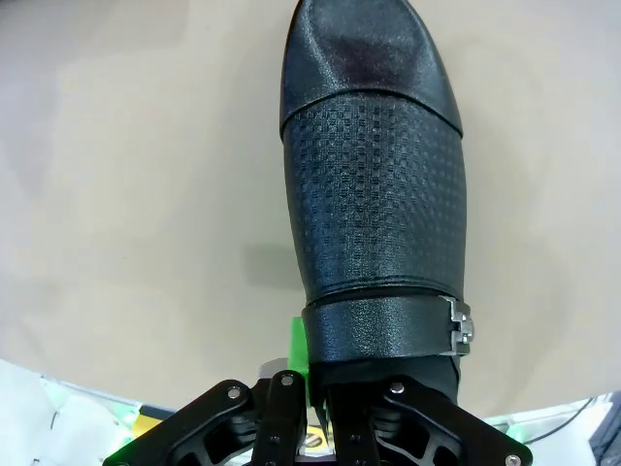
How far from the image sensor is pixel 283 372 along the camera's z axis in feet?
0.355

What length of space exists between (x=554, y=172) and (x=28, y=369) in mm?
523

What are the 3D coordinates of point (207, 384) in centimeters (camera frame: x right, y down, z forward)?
(-8.4, 11.7, 25.9)

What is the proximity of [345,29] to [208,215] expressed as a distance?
128 mm

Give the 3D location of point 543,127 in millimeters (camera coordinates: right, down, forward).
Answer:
(136, -65, 167)

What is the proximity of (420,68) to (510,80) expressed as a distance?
0.071 meters

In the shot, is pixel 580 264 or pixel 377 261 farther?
pixel 580 264

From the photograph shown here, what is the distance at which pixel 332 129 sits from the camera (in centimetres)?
13.1

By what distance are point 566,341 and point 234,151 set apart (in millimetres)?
283

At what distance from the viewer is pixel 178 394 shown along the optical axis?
0.878ft

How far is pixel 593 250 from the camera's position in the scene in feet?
0.634

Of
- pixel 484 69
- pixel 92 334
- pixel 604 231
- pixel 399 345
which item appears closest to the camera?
pixel 399 345

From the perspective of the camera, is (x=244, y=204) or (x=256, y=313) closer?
(x=244, y=204)

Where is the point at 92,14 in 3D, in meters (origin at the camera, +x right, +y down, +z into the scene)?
(-0.136, -0.139, 0.155)

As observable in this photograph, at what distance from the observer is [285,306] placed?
0.733 feet

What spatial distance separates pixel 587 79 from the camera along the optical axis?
151 mm

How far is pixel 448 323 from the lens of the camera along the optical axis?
11.7cm

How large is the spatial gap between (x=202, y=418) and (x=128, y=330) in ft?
0.633

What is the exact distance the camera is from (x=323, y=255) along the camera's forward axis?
0.411ft

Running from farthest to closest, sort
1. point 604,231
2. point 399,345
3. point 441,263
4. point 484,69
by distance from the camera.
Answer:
point 604,231, point 484,69, point 441,263, point 399,345

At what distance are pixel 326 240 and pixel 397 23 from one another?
3.90 inches

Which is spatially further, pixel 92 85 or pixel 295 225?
pixel 92 85

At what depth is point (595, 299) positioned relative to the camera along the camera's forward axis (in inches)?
8.19
